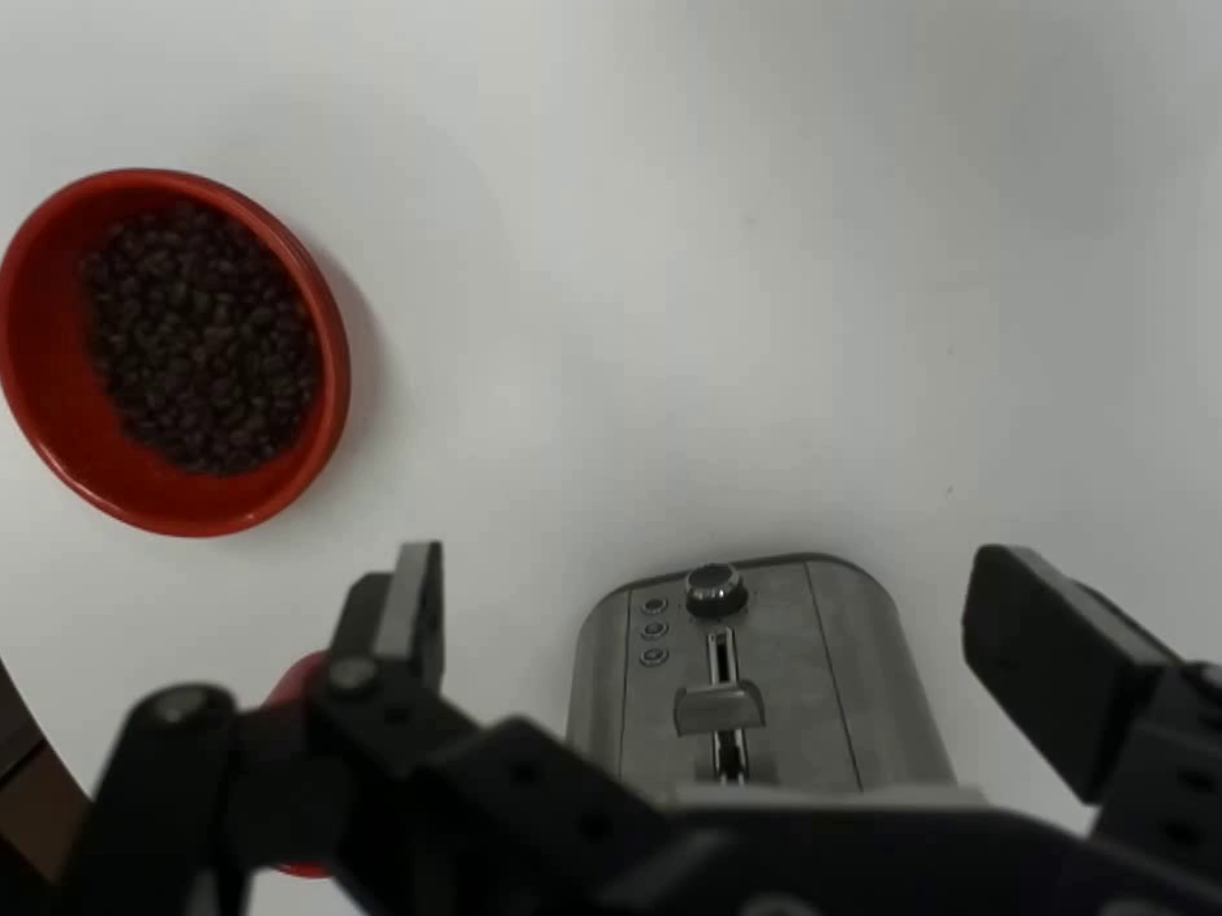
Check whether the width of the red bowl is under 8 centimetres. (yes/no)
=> No.
